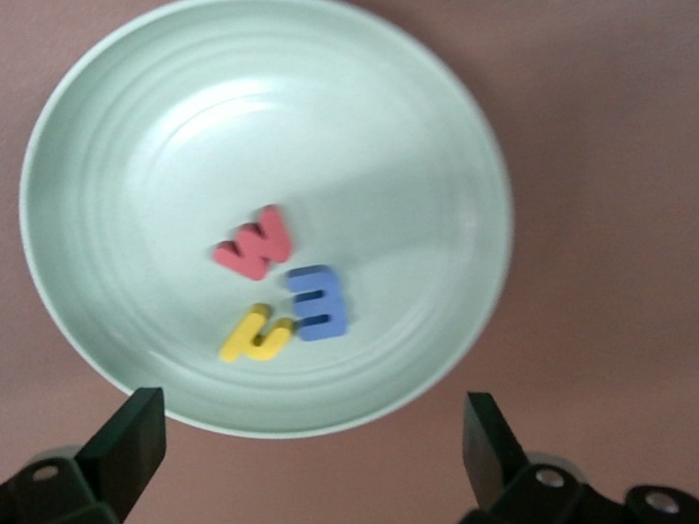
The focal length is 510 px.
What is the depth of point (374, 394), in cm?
24.8
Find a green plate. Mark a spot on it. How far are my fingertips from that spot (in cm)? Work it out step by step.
Where the fingertips would meet: pixel (315, 417), depth ≈ 16.4 cm
Green plate: pixel (234, 102), depth ≈ 20.9 cm
Ahead = object depth - fingertip depth = 20.9 - 16.4 = 4.5 cm
Right of the fingertips ≈ -3.7 cm
Down from the fingertips ≈ -11.3 cm
Straight-line distance = √(ahead² + right² + down²) = √(4.5² + (-3.7)² + (-11.3)²) = 12.7 cm
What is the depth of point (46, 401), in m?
0.268
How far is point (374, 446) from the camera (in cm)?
28.9
